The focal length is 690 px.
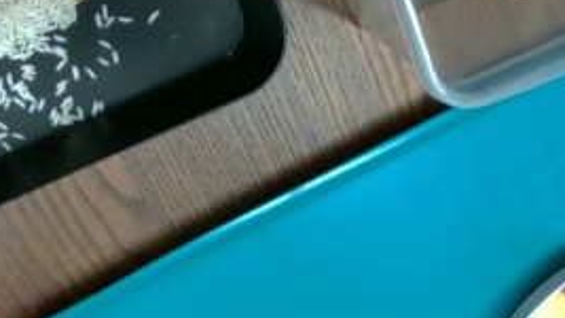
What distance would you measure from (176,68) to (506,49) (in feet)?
0.537

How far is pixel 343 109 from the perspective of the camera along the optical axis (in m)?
0.342

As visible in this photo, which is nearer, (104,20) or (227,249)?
(104,20)

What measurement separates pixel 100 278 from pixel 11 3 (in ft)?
0.457

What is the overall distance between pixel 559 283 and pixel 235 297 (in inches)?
7.02

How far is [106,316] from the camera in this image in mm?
344

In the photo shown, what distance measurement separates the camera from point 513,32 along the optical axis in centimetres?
34.8

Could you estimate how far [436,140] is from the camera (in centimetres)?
35.5

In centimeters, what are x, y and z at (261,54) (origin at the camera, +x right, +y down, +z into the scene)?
(-1.0, -4.6, 30.4)

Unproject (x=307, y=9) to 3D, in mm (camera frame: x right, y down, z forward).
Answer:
(11, -68, 321)

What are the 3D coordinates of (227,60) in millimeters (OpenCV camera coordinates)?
(-26, -45, 316)

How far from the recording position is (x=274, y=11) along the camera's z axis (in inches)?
11.14

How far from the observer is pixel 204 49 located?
1.027ft

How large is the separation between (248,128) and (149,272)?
87 mm

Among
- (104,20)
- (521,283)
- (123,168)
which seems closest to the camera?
(104,20)

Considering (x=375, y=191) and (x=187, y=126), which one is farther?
(x=375, y=191)

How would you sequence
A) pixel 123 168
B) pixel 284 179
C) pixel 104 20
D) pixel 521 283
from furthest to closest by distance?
1. pixel 521 283
2. pixel 284 179
3. pixel 123 168
4. pixel 104 20

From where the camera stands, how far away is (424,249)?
37.4 cm

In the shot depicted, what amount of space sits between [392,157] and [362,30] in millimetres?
66

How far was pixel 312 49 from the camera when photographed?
32.8 centimetres

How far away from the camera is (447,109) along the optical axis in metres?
0.354

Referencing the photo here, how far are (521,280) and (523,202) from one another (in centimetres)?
4.8

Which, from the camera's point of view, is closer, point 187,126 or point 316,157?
point 187,126
